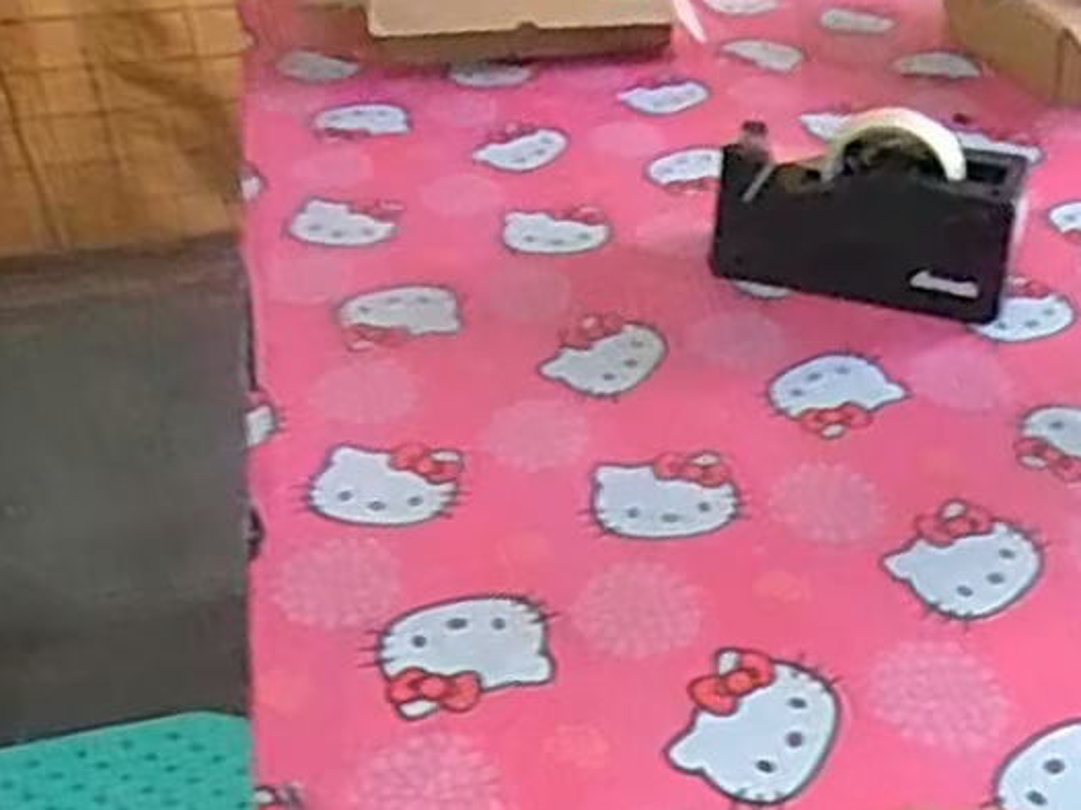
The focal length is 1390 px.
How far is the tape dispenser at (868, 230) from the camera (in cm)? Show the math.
Edge pixels: (717, 178), (1015, 230)
True span ~ 20.0 cm
Span in the image = sqrt((1015 - 717)**2 + (230 - 178)**2) = 303 px
Depth = focal length * true span / span in the image = 1390 * 20.0 / 303 = 91.7 cm
